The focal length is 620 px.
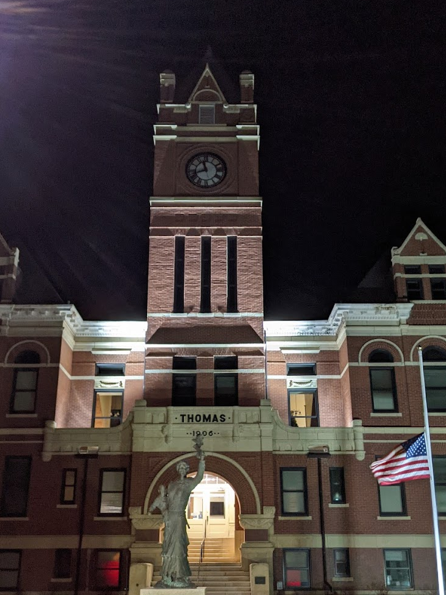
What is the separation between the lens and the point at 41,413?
97.4 ft

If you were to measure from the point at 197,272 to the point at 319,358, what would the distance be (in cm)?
794

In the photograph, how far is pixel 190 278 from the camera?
32500mm

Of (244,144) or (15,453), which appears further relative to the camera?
(244,144)

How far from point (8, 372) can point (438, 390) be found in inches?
836

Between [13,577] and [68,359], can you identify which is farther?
[68,359]

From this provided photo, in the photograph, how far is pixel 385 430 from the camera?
29227 millimetres

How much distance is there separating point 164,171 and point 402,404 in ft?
58.0

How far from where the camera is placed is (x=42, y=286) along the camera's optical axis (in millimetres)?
33114

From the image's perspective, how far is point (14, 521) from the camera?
2785 cm

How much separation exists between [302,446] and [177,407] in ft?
20.3

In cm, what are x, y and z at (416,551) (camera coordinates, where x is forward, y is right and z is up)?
(2725, 872, -1142)

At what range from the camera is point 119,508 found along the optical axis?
28.4m

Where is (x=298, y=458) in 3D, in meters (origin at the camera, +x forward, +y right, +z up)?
(28.99, 3.59, -7.60)

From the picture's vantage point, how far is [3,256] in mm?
33173

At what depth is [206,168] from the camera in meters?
35.0

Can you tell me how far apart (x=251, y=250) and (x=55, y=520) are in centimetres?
1644

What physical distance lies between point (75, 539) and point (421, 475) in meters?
15.6

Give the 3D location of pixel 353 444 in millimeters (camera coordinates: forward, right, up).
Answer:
(28928, 6183, -6944)

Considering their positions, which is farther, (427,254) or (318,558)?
(427,254)

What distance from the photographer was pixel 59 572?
2734 cm
